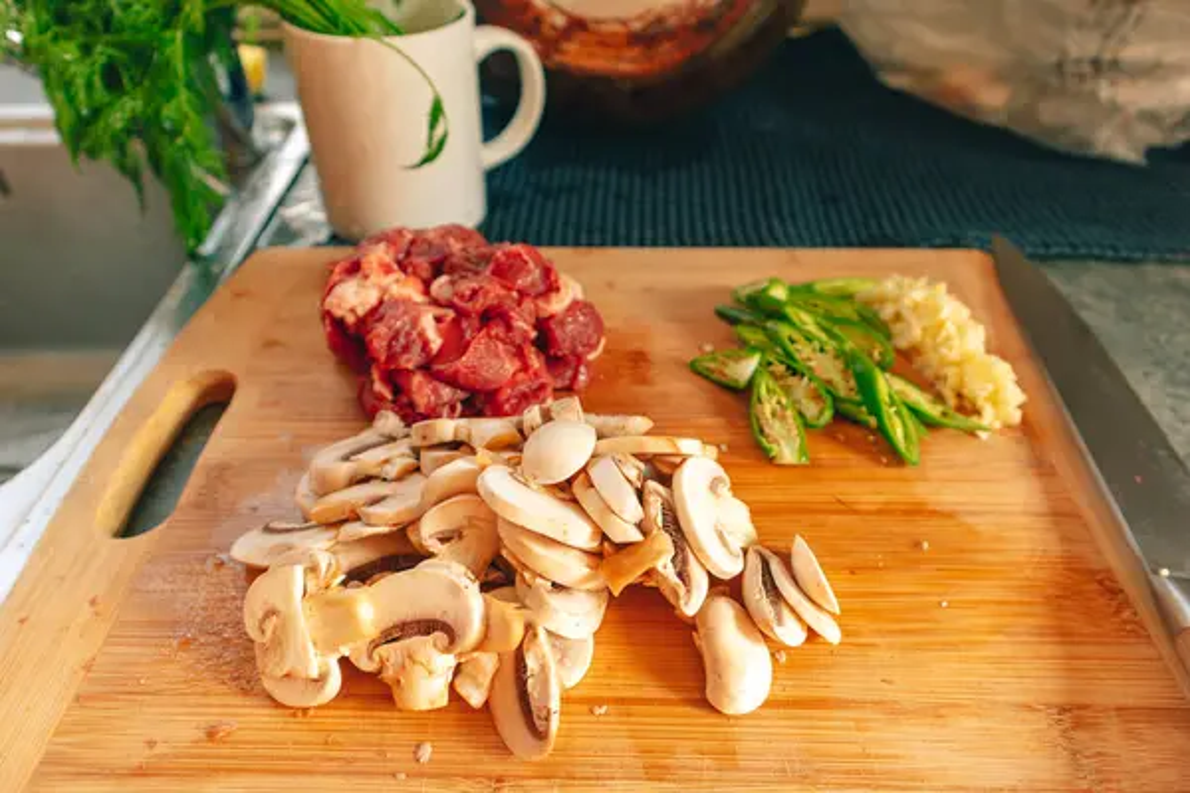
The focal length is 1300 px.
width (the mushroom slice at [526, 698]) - 2 centimeters
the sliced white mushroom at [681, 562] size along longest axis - 5 centimeters
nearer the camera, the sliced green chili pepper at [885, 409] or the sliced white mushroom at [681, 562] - the sliced white mushroom
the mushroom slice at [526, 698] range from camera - 42 centimeters
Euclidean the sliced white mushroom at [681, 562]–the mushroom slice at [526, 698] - 7 centimeters
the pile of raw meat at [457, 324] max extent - 12 centimeters
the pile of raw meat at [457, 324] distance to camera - 54 centimeters
